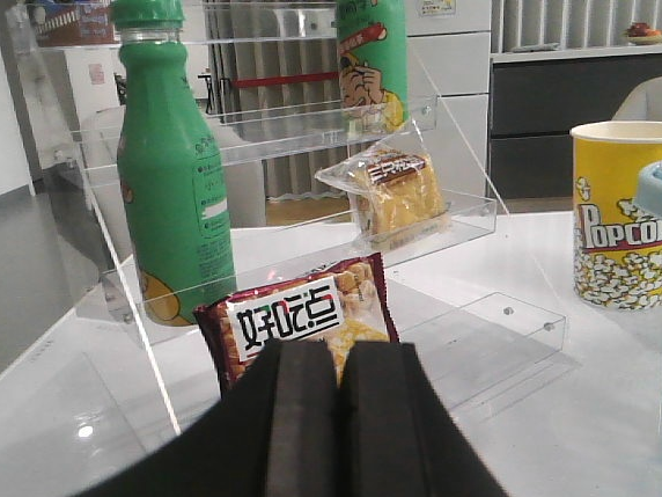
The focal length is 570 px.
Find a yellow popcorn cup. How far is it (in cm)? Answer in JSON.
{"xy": [624, 213], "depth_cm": 53.8}
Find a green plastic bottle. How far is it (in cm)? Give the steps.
Pixel: (174, 175)
Edge pixels: (117, 168), (219, 152)
Span in pixels = sqrt((219 - 117)^2 + (168 - 152)^2) = 103 px
True span: about 6.4 cm
Distance = focal length * true span / span in pixels = 570 * 6.4 / 103 = 35.4 cm
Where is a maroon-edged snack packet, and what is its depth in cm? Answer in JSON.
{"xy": [299, 324], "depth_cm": 36.9}
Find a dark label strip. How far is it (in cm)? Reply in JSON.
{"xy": [396, 168], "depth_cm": 47.7}
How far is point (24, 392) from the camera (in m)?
0.50
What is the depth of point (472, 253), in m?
0.77
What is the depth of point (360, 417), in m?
0.09
